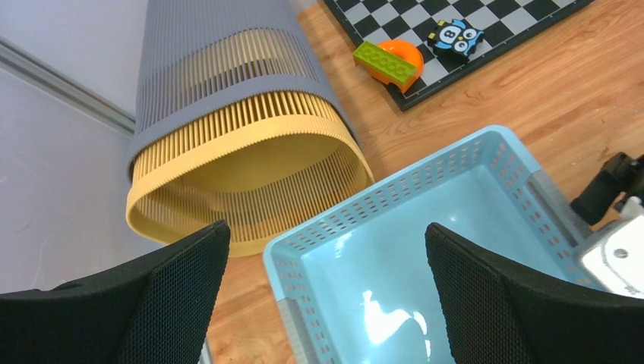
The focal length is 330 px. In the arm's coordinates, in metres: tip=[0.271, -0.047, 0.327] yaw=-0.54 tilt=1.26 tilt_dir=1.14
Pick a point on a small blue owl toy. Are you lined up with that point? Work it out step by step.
Small blue owl toy: pixel (453, 38)
Where the gripper would land if lowered vertically: (398, 281)
Error right in the picture ≈ 0.099 m
Error up in the picture ≈ 0.338 m
Picture right, in the arm's axes = (cos(yaw), sin(yaw)) = (cos(-0.54), sin(-0.54)) = (0.858, -0.514)
Picture up, in the arm's axes = (-sin(yaw), cos(yaw)) = (0.514, 0.858)
Move = error right · picture right + error up · picture up = 0.099 · (0.858, -0.514) + 0.338 · (0.514, 0.858) = (0.259, 0.239) m
Target = tip + move = (0.271, -0.047) + (0.259, 0.239) = (0.530, 0.192) m
Distance to move = √(0.259² + 0.239²) = 0.352 m
Lined up (within 0.02 m)? 0.352 ≥ 0.02, so no
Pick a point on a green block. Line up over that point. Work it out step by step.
Green block: pixel (385, 61)
Where the gripper would land if lowered vertically: (398, 281)
Error right in the picture ≈ 0.002 m
Error up in the picture ≈ 0.312 m
Picture right, in the arm's axes = (cos(yaw), sin(yaw)) = (cos(-0.54), sin(-0.54)) = (0.858, -0.514)
Picture up, in the arm's axes = (-sin(yaw), cos(yaw)) = (0.514, 0.858)
Move = error right · picture right + error up · picture up = 0.002 · (0.858, -0.514) + 0.312 · (0.514, 0.858) = (0.162, 0.267) m
Target = tip + move = (0.271, -0.047) + (0.162, 0.267) = (0.433, 0.220) m
Distance to move = √(0.162² + 0.267²) = 0.312 m
Lined up already (within 0.02 m)? 0.312 ≥ 0.02, so no
